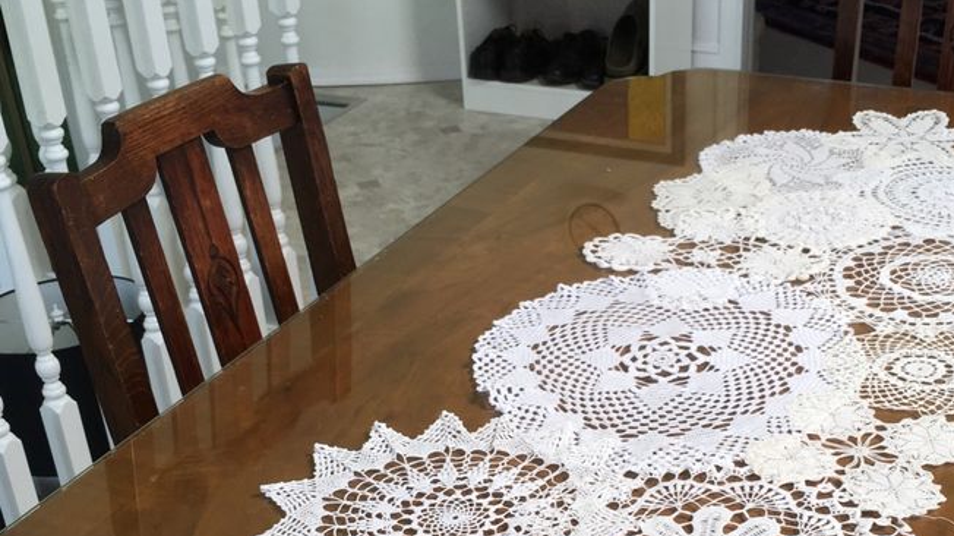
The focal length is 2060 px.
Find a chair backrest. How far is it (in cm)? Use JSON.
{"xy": [195, 226], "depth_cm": 289.2}
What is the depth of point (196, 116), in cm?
287.3
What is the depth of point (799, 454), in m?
2.65
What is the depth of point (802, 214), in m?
3.05
